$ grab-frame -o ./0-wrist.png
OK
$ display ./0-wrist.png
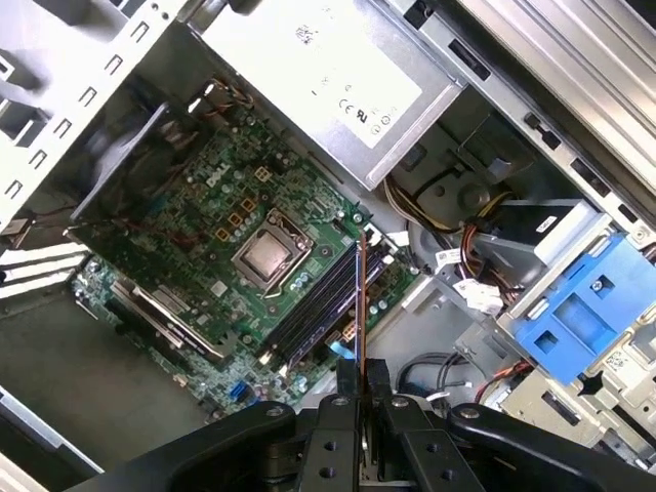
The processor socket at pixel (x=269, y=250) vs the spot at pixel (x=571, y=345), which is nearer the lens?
the spot at pixel (x=571, y=345)
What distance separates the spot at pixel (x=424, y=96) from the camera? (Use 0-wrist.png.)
about 22.5cm
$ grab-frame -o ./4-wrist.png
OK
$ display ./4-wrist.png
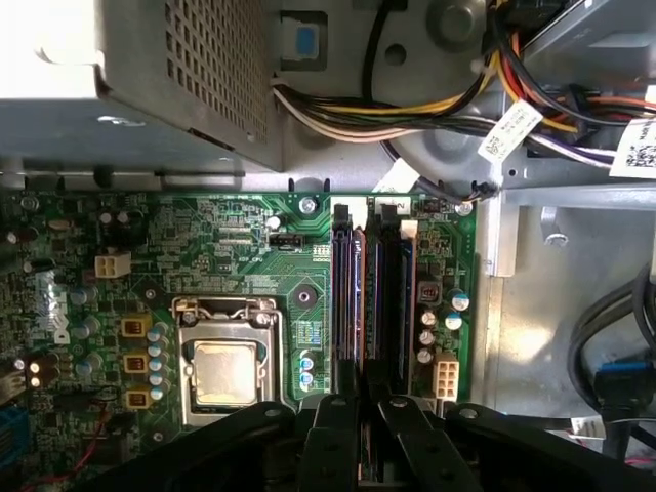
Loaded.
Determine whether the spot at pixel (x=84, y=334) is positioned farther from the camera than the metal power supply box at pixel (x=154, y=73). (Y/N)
Y
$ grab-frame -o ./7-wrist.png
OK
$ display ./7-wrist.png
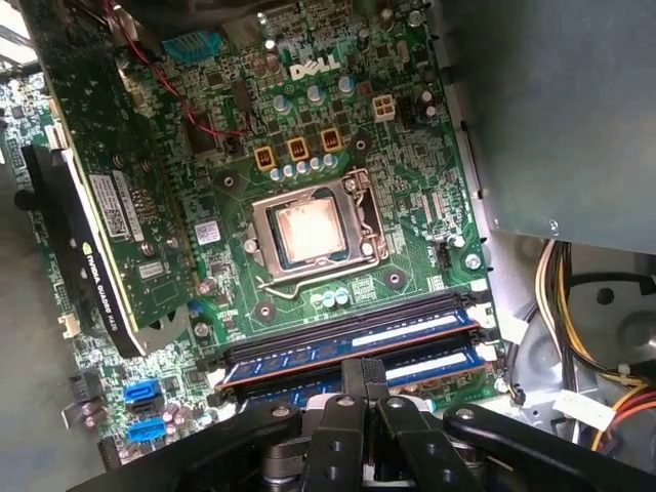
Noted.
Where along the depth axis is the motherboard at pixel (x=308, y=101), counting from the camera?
about 21.7cm
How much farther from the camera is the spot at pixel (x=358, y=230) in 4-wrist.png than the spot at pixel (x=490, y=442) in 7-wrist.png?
7.6cm
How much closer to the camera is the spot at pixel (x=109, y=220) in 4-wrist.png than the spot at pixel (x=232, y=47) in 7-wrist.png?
3.5cm
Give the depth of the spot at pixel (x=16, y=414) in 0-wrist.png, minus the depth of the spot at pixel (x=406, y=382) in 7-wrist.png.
4.3cm
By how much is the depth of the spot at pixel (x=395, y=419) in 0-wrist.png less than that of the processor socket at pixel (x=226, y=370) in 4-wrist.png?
8.7cm
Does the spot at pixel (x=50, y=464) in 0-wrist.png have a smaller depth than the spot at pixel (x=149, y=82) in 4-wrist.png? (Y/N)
N
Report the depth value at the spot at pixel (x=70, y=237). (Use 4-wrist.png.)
about 19.3cm
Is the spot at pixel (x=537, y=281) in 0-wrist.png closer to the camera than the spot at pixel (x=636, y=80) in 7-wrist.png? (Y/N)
N
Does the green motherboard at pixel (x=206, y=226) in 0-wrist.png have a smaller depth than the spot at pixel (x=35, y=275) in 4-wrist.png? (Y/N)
N
